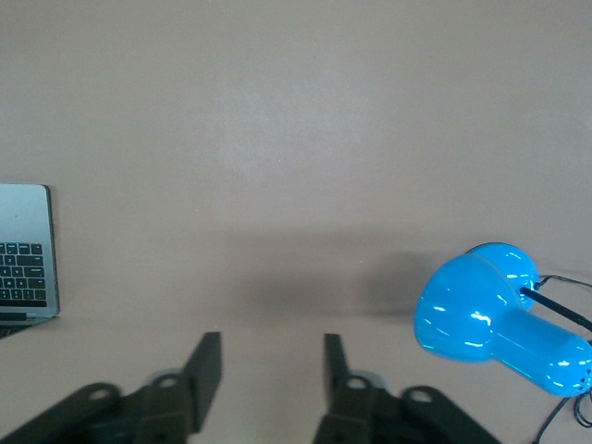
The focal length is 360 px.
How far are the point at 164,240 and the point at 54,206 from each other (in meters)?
0.18

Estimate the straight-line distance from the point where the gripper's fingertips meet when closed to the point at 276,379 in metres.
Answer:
0.48

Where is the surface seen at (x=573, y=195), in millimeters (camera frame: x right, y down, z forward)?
(428, -43, 553)

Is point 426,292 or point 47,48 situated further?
point 47,48

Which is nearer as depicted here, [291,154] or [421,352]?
[291,154]

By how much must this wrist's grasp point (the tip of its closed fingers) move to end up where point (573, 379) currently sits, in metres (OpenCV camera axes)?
(0.227, 0.063, 0.114)

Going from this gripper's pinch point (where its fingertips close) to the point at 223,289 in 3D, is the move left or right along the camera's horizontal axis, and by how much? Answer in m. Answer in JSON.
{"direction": "left", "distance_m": 0.109}

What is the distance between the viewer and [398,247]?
0.56 meters

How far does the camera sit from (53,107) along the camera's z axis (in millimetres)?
530

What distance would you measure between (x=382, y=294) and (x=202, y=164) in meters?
0.35

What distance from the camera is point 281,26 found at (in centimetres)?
51.4

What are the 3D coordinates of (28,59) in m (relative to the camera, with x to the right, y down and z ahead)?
(-0.396, -0.240, 0.520)

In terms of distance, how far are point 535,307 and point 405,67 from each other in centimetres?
43.8

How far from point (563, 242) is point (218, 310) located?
0.56 metres

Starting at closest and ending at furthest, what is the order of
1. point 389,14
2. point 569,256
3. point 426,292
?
point 426,292, point 389,14, point 569,256

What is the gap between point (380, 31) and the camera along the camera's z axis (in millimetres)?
516

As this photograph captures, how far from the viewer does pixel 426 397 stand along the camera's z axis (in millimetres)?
105

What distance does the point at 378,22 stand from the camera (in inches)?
20.23

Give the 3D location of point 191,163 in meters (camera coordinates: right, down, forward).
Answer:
(-0.161, -0.091, 0.543)

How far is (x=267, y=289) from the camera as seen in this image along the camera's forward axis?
57.3 centimetres

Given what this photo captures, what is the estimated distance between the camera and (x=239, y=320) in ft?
1.91

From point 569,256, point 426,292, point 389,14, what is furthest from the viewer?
point 569,256

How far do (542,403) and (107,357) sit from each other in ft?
2.42

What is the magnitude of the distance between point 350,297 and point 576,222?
1.235 ft

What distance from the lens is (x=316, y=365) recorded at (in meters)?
0.59

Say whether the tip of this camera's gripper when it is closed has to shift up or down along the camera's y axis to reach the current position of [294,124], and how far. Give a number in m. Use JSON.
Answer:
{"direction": "up", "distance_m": 0.208}
